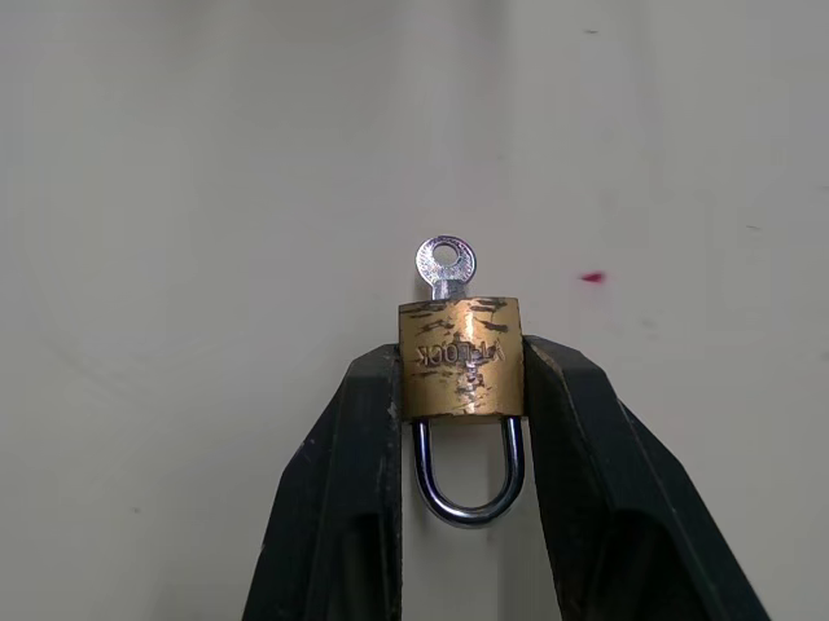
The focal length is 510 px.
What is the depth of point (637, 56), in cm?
14.1
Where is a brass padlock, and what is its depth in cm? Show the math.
Position in the image: (461, 346)
Edge pixels: (456, 239), (469, 527)
Size in pixels = sqrt((469 - 456)**2 + (527 - 239)**2) = 288 px
Real size ~ 5.7 cm
Depth = focal length * real size / size in pixels = 510 * 5.7 / 288 = 10.1 cm
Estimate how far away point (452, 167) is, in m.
0.13
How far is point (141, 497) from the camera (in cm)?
10.0
